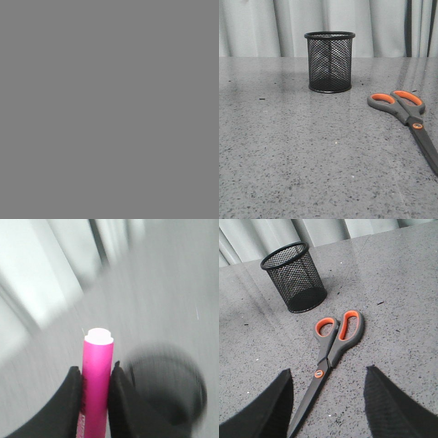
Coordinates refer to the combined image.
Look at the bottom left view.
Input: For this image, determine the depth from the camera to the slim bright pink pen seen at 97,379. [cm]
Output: It's 9.9 centimetres away.
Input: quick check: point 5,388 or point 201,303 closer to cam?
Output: Point 5,388 is nearer the lens.
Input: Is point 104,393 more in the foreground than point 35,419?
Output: No.
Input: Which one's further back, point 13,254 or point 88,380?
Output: That's point 13,254.
